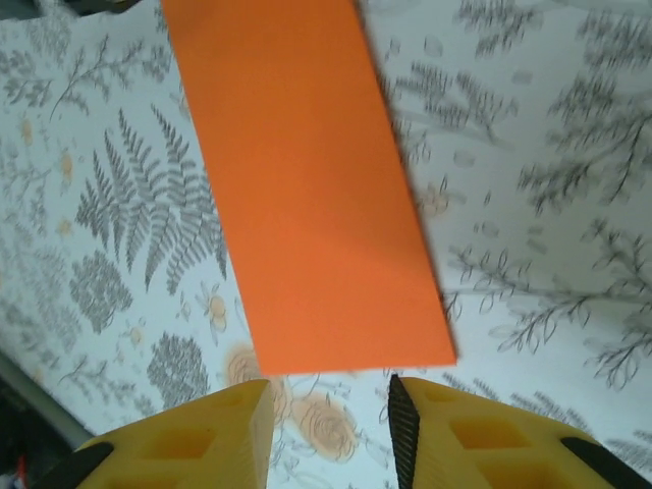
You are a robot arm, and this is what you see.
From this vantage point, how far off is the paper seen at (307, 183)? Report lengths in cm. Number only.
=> 15.8
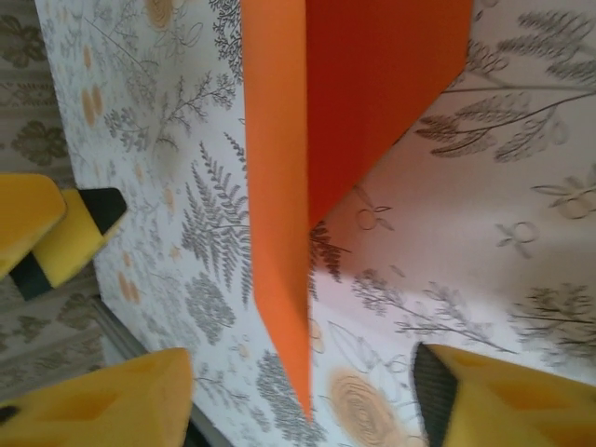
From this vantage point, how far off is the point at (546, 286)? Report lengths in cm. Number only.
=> 9.4
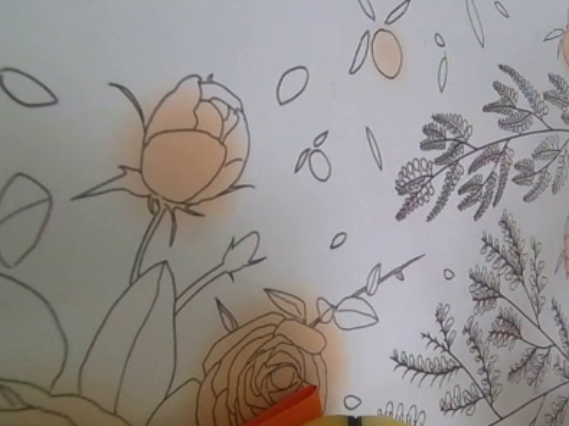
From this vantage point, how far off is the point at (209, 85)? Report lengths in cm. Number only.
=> 8.1
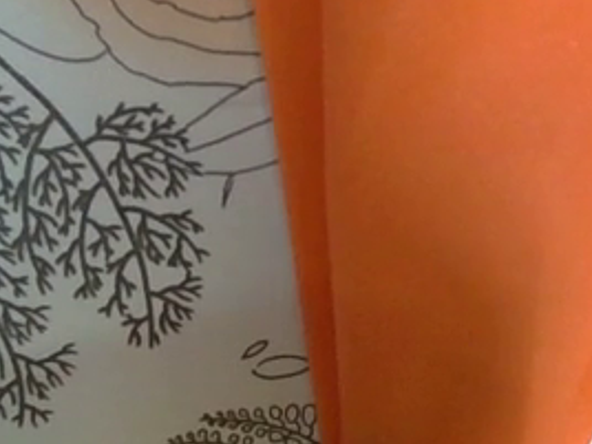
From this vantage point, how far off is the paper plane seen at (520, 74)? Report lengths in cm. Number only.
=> 7.9
